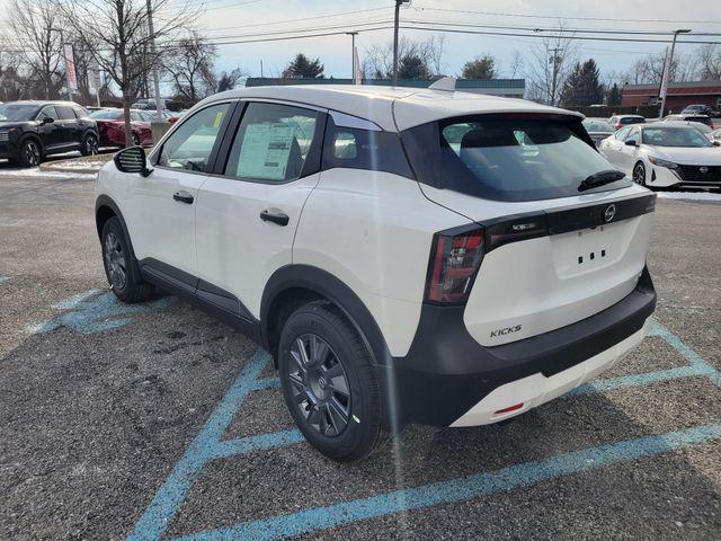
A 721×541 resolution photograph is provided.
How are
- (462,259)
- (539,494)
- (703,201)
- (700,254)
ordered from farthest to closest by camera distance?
(703,201)
(700,254)
(539,494)
(462,259)

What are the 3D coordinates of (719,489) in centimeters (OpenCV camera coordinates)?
(160, 98, 245)

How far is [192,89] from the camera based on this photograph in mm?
66562

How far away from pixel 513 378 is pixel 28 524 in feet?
6.68

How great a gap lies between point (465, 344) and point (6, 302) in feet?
14.4

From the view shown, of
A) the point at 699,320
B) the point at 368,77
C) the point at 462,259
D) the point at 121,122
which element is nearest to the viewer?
the point at 462,259

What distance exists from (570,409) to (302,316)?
5.44 ft

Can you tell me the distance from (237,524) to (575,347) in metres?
1.58

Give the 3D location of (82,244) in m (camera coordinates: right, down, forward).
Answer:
(-3.47, -0.33, 6.86)

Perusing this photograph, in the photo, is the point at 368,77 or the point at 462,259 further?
the point at 368,77

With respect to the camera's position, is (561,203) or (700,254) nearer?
(561,203)

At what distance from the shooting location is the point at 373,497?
2.42 meters

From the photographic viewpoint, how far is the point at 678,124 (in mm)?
12617

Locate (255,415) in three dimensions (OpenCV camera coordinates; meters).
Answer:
(-0.58, 0.80, 3.05)

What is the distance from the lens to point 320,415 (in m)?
2.62

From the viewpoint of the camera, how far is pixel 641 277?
113 inches

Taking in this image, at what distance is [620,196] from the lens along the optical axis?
2529 millimetres

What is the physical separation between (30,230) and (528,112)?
7359mm

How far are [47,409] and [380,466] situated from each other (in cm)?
189

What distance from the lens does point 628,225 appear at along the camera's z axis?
8.57 ft

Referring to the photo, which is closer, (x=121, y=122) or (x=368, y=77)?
(x=121, y=122)

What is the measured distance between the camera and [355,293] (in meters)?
2.26

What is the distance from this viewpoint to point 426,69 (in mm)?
71250
